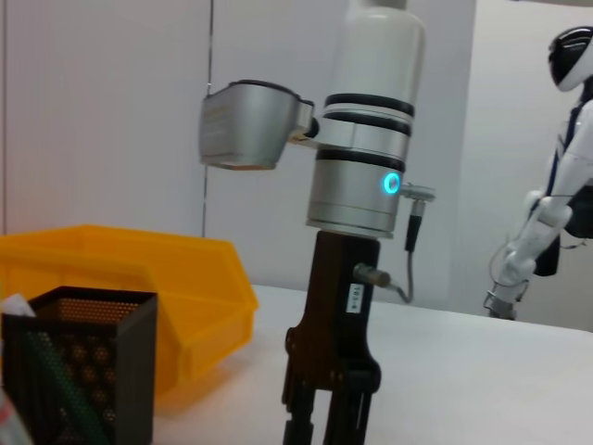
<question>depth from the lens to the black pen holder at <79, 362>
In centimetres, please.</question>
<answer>33.4cm.</answer>
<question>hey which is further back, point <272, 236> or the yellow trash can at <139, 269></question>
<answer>Point <272, 236>.</answer>
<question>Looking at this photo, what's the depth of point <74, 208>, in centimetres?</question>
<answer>64.6cm.</answer>
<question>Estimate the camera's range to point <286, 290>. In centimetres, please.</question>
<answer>86.9cm.</answer>
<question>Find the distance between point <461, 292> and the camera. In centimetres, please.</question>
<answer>249.5cm.</answer>
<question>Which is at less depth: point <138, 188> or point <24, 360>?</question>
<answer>Point <24, 360>.</answer>
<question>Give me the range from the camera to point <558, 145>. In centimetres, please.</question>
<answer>200.7cm.</answer>
